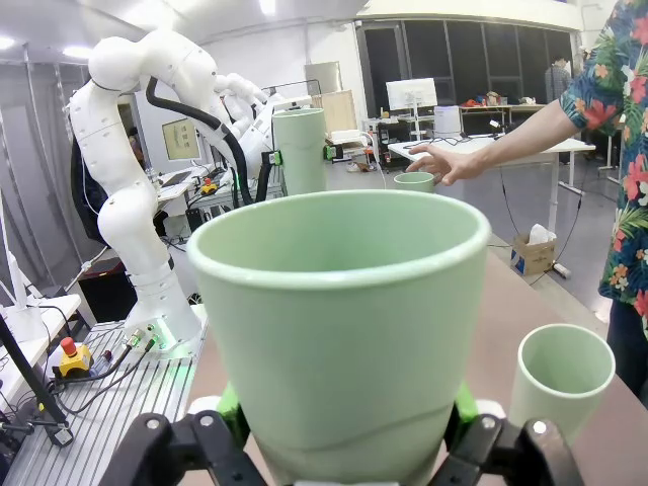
Which object, the spot at pixel [346, 70] or the spot at pixel [123, 295], has more distance to the camera?
spot at pixel [346, 70]
Let me know whether the spot at pixel [63, 148] is farther from the camera than 5 metres. Yes or no?
No
the spot at pixel [537, 96] further from lens than the spot at pixel [177, 184]
Yes or no?
Yes
Estimate how far from the lens the spot at pixel [544, 248] is. Report lengths in metres.
2.1
